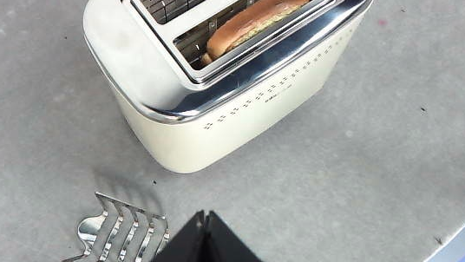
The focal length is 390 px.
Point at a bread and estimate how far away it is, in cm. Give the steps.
Pixel: (278, 4)
Endpoints: (243, 10), (257, 32)
Span in pixels = sqrt((257 - 243)**2 + (32 - 10)**2) = 26 px
True span ~ 2.2 cm
Depth = focal length * true span / span in pixels = 390 * 2.2 / 26 = 33.0 cm
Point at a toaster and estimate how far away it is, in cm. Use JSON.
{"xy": [151, 20], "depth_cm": 32.5}
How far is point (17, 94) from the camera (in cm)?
50.9
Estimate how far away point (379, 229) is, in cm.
44.9
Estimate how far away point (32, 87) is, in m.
0.51
